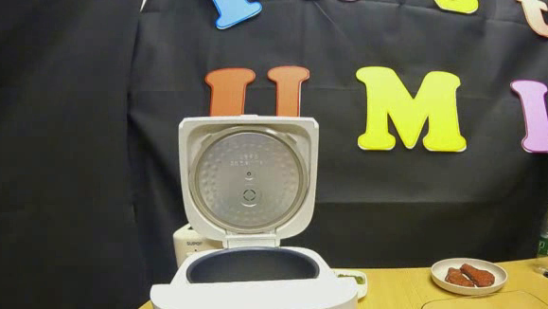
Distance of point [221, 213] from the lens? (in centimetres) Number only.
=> 49.2
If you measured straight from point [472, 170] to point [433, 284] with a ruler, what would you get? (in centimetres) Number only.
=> 44.2
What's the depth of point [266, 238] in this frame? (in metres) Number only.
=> 0.492
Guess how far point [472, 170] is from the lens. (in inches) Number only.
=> 30.8
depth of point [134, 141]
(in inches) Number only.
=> 34.3
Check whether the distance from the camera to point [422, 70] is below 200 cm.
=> yes
